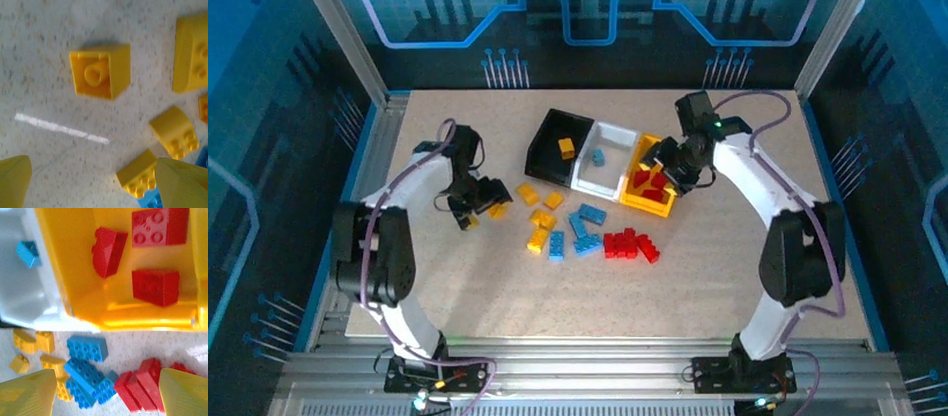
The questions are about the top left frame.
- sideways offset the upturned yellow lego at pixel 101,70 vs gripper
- 0.2 inches right
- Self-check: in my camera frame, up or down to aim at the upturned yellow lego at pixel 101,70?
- up
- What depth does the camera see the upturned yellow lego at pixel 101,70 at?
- 4.3 inches
